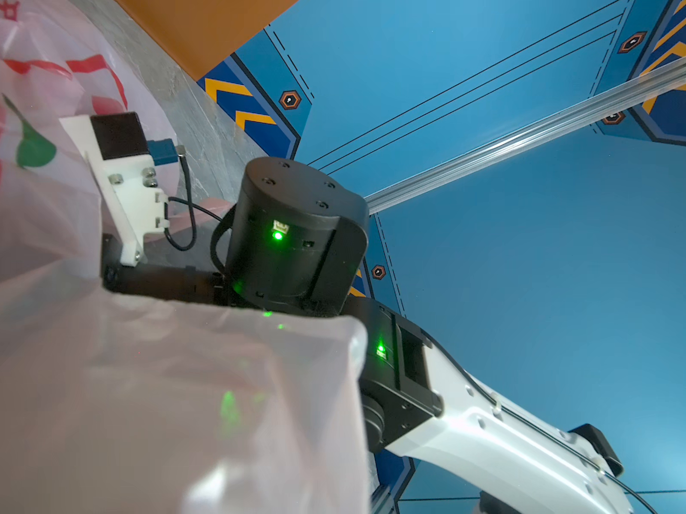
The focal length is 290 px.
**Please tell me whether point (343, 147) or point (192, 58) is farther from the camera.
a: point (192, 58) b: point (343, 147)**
b

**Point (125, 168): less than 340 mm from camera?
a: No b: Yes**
b

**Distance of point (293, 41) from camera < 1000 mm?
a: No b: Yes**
b

